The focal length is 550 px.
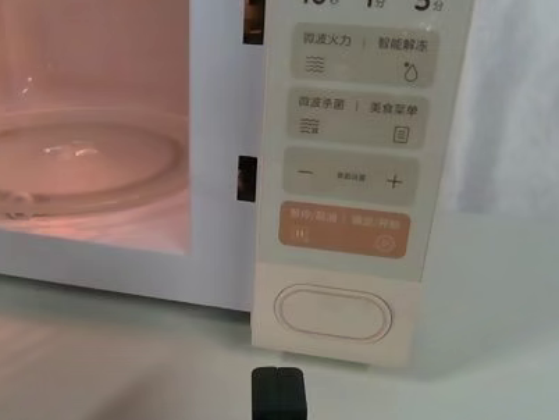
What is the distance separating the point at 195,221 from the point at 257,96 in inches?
2.83

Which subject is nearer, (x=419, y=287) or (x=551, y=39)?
(x=419, y=287)

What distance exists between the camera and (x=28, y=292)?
334 millimetres

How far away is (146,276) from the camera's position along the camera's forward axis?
294 mm

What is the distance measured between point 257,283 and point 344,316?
0.045m

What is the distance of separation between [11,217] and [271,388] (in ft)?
0.745

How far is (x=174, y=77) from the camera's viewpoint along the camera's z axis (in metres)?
0.508

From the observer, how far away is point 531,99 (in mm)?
538

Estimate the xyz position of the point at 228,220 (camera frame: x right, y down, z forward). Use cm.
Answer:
(-2.5, 0.5, 26.4)

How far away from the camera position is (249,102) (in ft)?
0.770

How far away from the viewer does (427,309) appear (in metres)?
0.357

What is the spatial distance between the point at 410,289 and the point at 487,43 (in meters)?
0.356

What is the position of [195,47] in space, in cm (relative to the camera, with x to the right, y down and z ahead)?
(-3.6, -6.9, 22.9)

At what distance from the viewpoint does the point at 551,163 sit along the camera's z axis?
1.834 feet

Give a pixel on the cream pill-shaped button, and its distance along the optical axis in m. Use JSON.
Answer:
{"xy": [333, 312], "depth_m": 0.271}

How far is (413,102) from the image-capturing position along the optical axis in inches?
8.82

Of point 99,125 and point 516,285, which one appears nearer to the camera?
point 516,285

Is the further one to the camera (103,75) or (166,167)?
(103,75)
